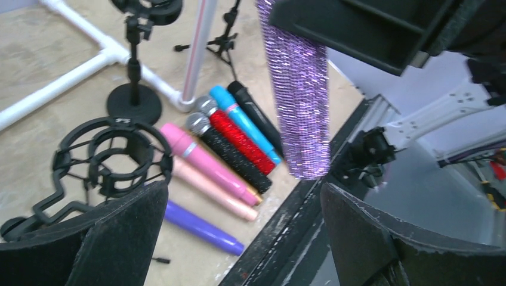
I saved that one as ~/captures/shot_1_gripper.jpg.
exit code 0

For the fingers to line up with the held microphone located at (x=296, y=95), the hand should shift 1.4 inches to the right.
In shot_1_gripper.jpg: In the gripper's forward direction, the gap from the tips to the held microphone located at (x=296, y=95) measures 2.3 inches.
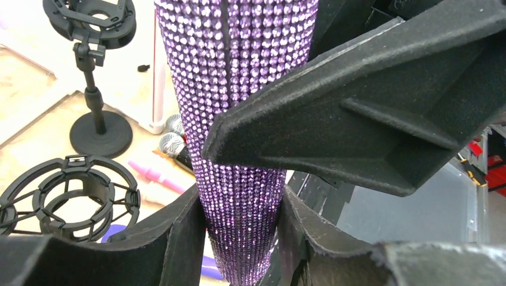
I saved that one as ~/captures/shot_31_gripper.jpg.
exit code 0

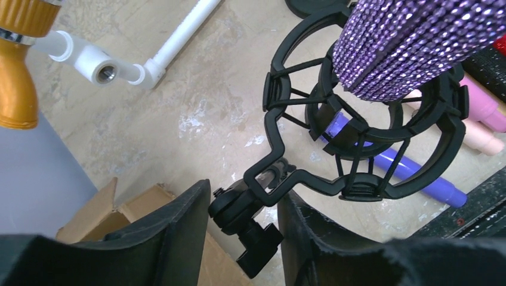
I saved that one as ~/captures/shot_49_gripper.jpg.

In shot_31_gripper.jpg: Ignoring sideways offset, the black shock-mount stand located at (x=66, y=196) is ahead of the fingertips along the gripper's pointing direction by 1.3 inches.
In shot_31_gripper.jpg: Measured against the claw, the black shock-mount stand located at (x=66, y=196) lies left.
